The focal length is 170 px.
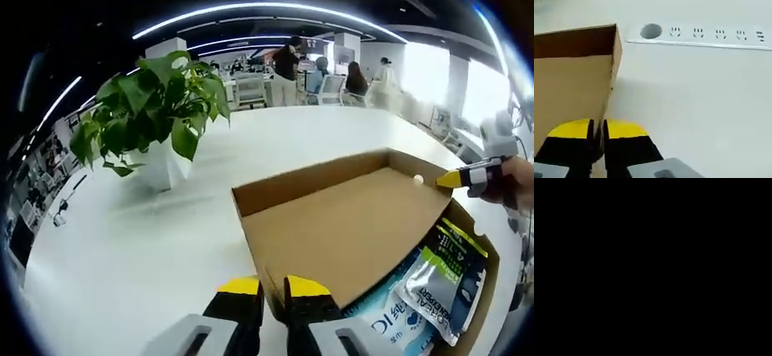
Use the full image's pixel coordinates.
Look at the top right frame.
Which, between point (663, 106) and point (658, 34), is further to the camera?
point (658, 34)

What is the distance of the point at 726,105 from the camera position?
21.9cm

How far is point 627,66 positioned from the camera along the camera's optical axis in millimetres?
267

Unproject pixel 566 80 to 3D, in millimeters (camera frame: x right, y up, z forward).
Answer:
(-97, 7, 180)

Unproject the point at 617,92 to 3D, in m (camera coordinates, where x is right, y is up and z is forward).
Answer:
(-0.050, -0.004, 0.244)

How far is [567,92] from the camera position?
0.168 metres

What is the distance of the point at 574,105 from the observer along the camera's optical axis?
157 millimetres

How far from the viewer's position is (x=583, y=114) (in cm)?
14.9

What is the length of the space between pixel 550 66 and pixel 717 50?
0.249 m

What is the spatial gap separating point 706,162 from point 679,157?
0.034 m

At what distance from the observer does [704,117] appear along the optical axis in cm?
21.5

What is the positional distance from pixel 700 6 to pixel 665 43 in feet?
0.422

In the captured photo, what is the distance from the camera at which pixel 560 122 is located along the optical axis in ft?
0.469

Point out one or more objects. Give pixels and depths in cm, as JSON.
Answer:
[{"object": "white table", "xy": [729, 96], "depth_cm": 22.4}]

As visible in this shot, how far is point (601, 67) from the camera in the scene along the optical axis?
0.629ft

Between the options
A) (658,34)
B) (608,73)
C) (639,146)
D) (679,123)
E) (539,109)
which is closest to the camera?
(639,146)

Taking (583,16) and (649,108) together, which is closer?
(649,108)

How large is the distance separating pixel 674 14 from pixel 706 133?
0.232 metres
